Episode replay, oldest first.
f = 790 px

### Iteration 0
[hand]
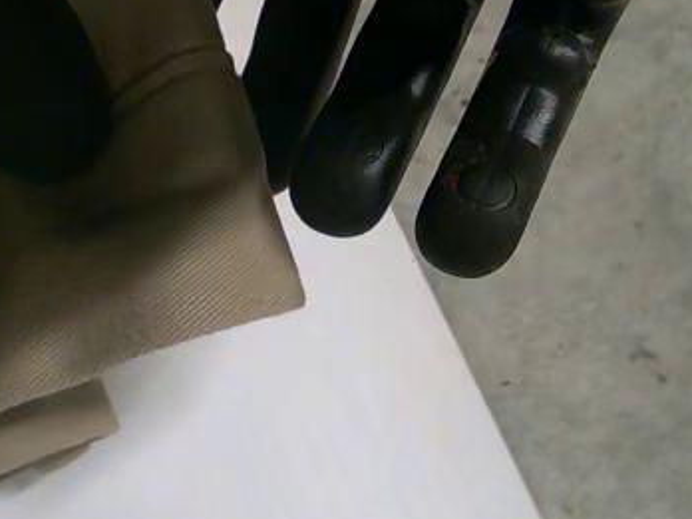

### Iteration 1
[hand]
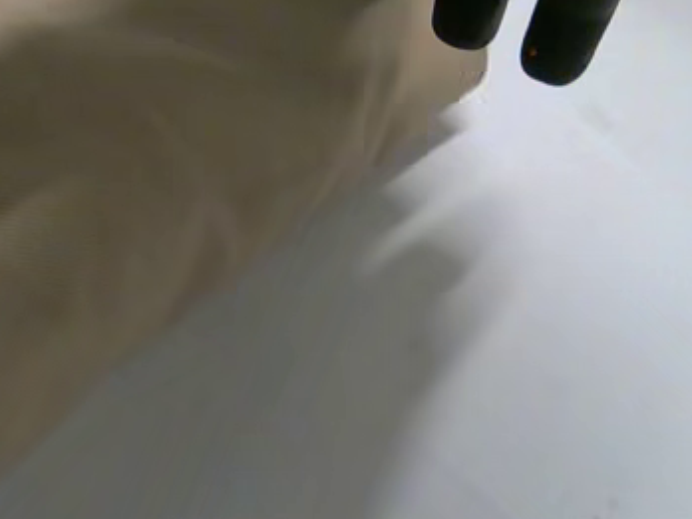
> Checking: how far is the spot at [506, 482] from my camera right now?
It's about 292 millimeters away.
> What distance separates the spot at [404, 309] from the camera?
The spot at [404, 309] sits about 319 millimeters away.
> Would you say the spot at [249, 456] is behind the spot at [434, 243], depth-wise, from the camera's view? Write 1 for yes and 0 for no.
0
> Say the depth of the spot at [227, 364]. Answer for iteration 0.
That's 357 millimeters.
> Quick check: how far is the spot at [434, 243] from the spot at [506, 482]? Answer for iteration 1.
Roughly 102 millimeters in a straight line.
